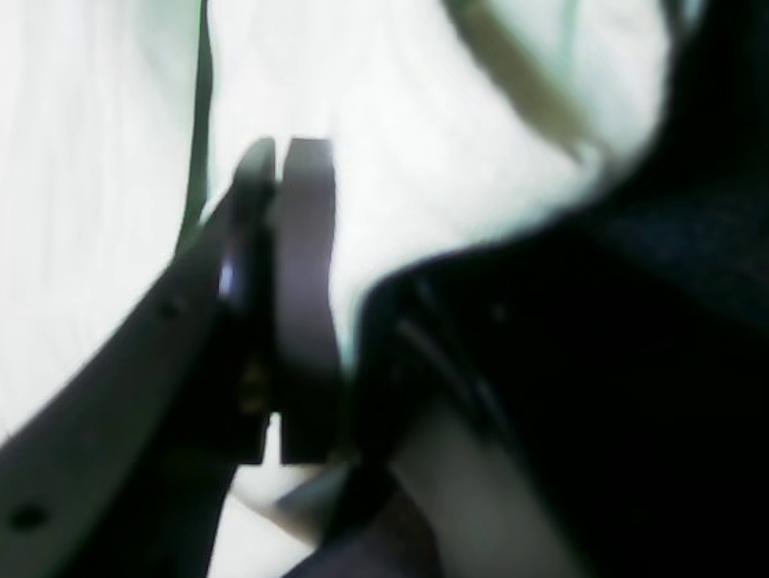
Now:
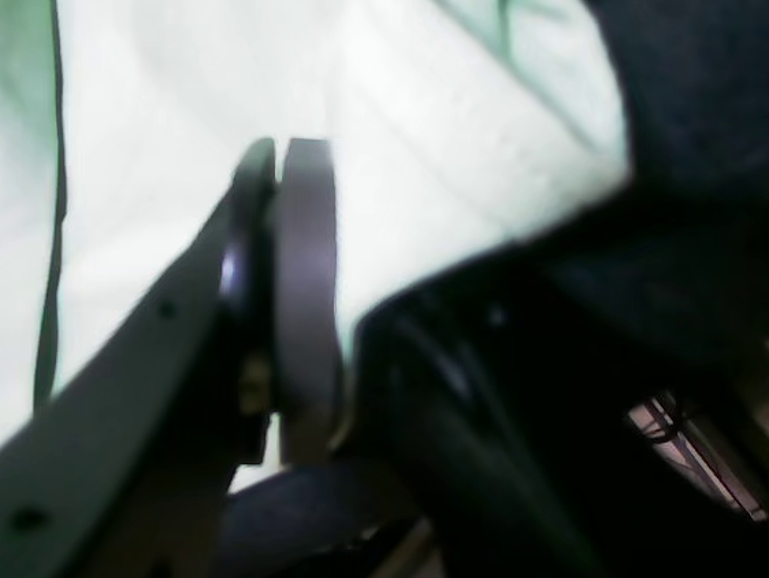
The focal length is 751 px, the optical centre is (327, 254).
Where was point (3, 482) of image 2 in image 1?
on the gripper
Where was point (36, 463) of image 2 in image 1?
on the gripper
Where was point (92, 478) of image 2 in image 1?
on the gripper
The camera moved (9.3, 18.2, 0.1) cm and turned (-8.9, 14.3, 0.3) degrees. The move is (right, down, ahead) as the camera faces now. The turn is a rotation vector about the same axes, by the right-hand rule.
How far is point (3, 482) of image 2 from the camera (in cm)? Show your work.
In image 1: it moves with the camera, so can't triangulate
Depth ~ 6.1 cm
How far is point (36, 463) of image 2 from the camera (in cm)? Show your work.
In image 1: it moves with the camera, so can't triangulate
Depth ~ 6.3 cm
